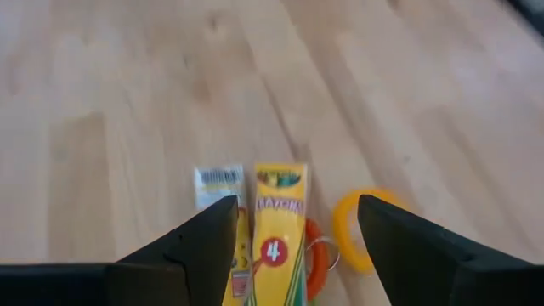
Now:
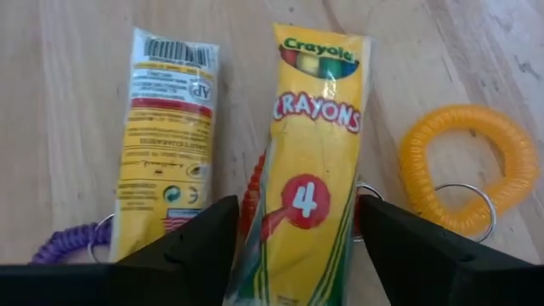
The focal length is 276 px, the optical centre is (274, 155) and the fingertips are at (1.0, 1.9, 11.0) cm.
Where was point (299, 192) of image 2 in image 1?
[270, 247]
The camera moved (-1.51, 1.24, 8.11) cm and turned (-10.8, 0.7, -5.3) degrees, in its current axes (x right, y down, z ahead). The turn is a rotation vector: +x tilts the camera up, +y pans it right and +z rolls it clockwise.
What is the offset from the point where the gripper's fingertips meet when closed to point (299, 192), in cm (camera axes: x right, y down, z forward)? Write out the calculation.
Match in image 1: (270, 247)
Lens distortion: small
Without the rotation = (270, 247) rotated by (10.8, -0.7, 5.3) degrees = (261, 191)
Disparity in x = 261 − 299 = -38 px
Pixels from centre = 261 − 274 = -13 px
Depth = (focal length × move right − pixels from centre × move ahead) ÷ disparity = (276 × (-1.51) − (-13) × 8.11) ÷ (-38) = (-416.76 − (-105.43)) ÷ (-38) = -311.33 ÷ (-38) = 8.2 cm
Right of the camera = (x − centre x) × depth ÷ focal length = (299 − 274) × 8.2 ÷ 276 = 0.7 cm
Down from the camera = (y − centre y) × depth ÷ focal length = (192 − 155) × 8.2 ÷ 276 = 1.1 cm
From the fingertips = (right, down, depth) − fingertips = (0.7, 1.1, 8.2) − (1.0, 1.9, 11.0) = (-0.3, -0.8, -2.8) cm
Between the fingers? maybe
